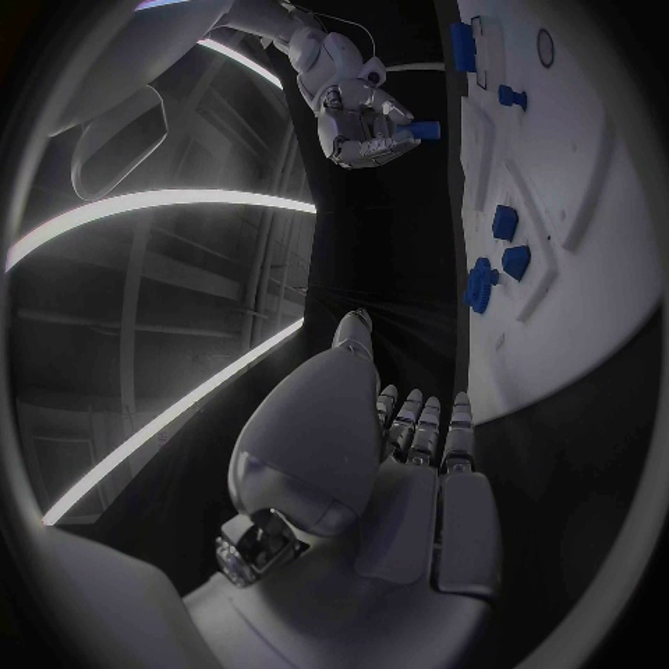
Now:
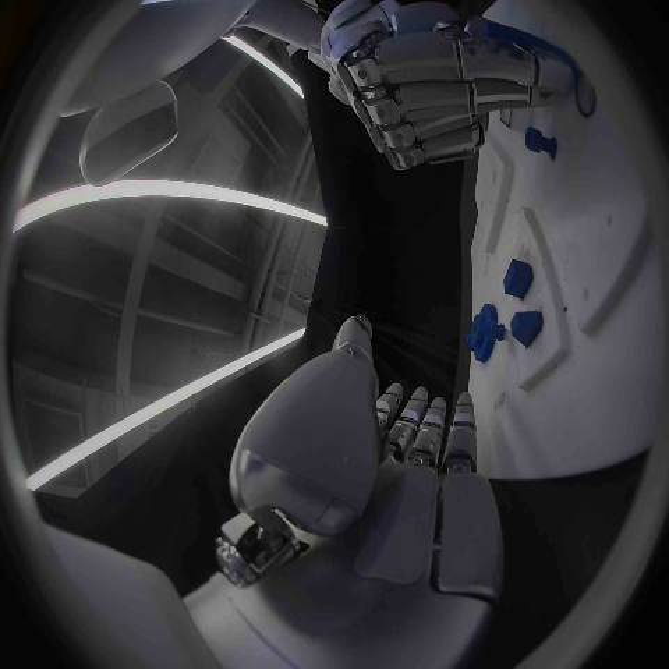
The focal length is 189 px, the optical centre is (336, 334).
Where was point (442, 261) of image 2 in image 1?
[434, 232]
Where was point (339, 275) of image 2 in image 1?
[332, 259]
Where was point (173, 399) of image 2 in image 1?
[179, 407]
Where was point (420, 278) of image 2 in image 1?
[413, 252]
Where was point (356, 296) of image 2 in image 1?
[351, 278]
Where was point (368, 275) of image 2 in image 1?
[362, 255]
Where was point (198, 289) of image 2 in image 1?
[193, 295]
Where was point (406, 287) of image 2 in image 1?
[400, 263]
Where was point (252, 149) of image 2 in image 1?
[234, 147]
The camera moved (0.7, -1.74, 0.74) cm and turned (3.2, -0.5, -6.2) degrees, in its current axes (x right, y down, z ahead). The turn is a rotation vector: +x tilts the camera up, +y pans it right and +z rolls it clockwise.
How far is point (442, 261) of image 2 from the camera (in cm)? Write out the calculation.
Same point in image 1: (434, 232)
Lens distortion: too large to triangulate
Estimated depth: about 108.1 cm
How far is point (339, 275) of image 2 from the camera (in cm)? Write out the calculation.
Same point in image 1: (332, 259)
Lens distortion: too large to triangulate
Estimated depth: about 150.4 cm
